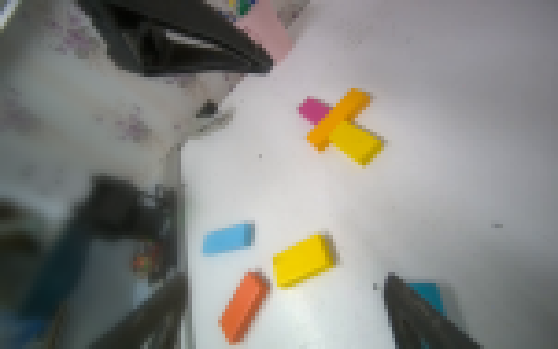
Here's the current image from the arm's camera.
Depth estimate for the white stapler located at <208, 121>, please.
49 cm
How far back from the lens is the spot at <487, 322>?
12 cm
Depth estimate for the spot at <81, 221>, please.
30 cm
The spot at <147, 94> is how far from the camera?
55 cm
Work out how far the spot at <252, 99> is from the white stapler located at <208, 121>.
13 cm
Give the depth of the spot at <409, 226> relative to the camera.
17 cm
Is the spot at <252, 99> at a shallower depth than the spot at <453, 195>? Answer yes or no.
no
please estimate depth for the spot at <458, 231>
15 cm
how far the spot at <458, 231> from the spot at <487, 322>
5 cm
